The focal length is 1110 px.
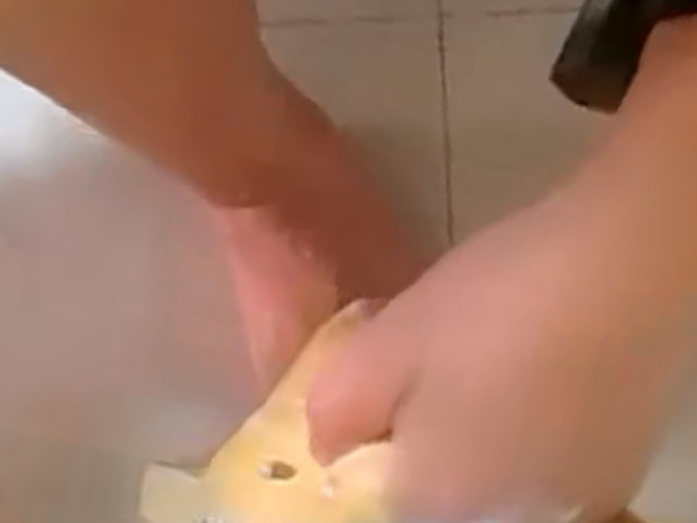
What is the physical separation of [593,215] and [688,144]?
0.090ft

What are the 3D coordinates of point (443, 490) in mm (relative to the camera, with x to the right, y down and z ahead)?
(24, 56, 274)

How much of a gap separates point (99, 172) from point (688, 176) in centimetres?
41.6

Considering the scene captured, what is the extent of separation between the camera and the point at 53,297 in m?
0.585

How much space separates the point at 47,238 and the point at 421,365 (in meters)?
0.360

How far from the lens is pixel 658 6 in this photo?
0.972 ft

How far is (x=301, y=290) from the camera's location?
0.470m

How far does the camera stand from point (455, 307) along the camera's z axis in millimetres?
278

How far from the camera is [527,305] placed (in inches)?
10.43

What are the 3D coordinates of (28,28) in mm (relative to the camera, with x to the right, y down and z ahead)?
(-86, -63, 304)

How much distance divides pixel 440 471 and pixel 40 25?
15.9 centimetres

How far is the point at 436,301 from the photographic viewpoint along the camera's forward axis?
28.4 centimetres

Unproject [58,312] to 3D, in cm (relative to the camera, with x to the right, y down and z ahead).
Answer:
(-15.0, 2.6, 58.4)

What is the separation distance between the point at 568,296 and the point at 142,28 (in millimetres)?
145

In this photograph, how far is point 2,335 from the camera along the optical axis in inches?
22.35

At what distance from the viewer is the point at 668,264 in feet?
0.813

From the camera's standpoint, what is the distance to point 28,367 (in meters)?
0.568

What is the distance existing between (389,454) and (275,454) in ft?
0.231
